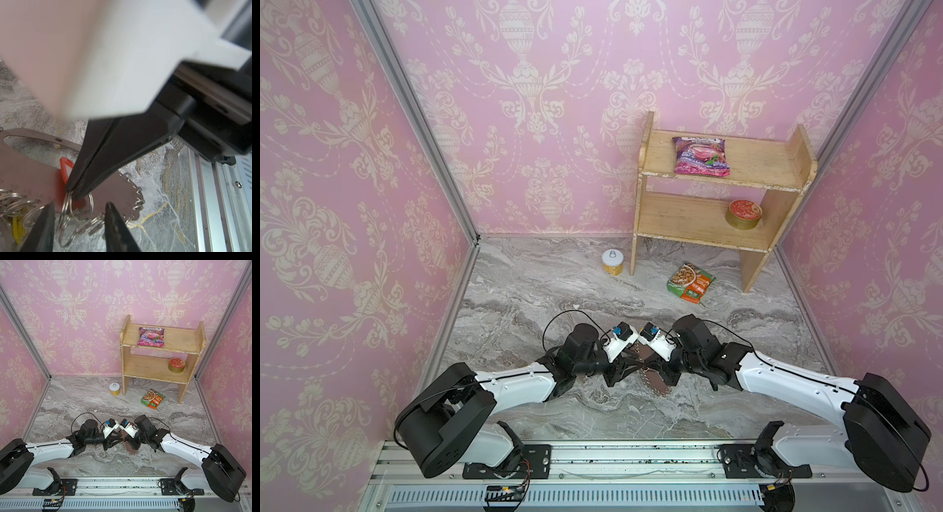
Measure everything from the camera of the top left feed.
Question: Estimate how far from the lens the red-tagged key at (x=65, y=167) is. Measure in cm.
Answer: 14.6 cm.

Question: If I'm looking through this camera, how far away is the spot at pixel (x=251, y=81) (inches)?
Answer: It's roughly 3.3 in from the lens.

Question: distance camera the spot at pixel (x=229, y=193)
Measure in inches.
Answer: Depth: 12.5 in.

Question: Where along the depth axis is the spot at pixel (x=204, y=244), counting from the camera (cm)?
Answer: The depth is 25.0 cm.

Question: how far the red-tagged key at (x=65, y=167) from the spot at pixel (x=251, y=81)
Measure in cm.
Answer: Close to 12.8 cm.

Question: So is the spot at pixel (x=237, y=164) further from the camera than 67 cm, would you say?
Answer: no

